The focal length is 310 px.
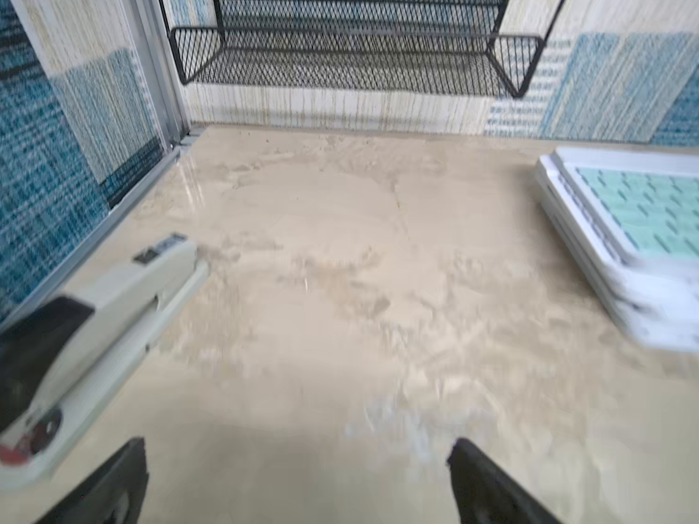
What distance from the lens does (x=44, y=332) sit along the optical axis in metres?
0.122

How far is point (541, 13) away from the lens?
0.373 meters

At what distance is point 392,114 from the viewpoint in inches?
16.84

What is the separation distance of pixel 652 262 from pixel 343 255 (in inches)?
7.58

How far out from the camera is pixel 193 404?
0.160 meters

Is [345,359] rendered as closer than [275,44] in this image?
Yes

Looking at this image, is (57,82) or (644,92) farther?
(644,92)

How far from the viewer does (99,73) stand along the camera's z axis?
304mm

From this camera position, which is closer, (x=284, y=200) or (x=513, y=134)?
(x=284, y=200)

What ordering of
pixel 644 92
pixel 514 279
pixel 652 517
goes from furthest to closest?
pixel 644 92, pixel 514 279, pixel 652 517

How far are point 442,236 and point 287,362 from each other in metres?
0.155

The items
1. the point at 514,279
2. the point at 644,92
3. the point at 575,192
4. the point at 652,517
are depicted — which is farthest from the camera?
the point at 644,92

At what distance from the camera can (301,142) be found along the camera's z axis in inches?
14.55

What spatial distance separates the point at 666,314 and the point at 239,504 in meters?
0.260

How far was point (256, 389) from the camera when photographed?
0.557 ft

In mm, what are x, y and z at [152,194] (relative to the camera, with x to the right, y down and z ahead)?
(-197, -63, 284)

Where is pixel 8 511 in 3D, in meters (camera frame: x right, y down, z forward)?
(-0.152, 0.105, 0.123)

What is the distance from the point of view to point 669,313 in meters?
0.220

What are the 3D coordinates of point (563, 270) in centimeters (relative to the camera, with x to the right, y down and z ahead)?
(14.4, 0.5, 24.0)

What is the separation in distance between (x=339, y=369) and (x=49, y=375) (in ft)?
0.467

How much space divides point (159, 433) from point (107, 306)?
0.067 metres

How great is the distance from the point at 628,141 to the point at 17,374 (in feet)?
2.108

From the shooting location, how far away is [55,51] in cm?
25.2
